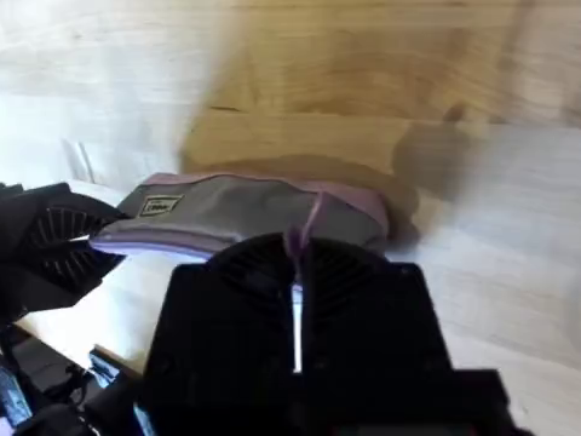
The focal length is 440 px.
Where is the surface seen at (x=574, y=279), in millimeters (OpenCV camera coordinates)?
(151, 33, 235)

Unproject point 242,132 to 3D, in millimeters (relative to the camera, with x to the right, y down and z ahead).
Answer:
(-36, -64, 331)

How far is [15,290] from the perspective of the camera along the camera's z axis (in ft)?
1.050

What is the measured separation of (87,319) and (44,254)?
0.351 metres

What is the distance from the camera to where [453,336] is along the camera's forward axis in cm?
29.2

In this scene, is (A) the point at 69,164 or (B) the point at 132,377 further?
(B) the point at 132,377

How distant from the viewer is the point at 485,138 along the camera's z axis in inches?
9.21

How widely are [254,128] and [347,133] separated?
76 millimetres

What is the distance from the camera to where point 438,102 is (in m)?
0.241

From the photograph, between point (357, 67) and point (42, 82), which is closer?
point (357, 67)

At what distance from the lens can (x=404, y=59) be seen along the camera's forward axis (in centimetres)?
24.3

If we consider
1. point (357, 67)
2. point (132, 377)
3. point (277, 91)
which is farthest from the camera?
point (132, 377)

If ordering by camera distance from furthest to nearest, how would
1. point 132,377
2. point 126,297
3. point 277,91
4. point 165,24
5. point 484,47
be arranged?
point 132,377 → point 126,297 → point 165,24 → point 277,91 → point 484,47

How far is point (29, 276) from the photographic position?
12.42 inches

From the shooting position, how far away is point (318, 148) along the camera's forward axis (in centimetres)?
29.6

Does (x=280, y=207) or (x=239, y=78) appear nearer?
(x=280, y=207)

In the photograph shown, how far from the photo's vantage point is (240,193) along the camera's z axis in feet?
0.920

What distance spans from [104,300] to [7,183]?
0.219 metres

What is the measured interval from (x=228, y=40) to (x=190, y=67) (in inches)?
1.77

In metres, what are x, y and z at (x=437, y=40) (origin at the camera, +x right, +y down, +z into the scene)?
(0.077, -0.093, 0.230)

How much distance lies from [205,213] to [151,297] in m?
0.274

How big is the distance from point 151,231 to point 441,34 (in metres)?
0.191

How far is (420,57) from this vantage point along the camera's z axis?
0.779 ft
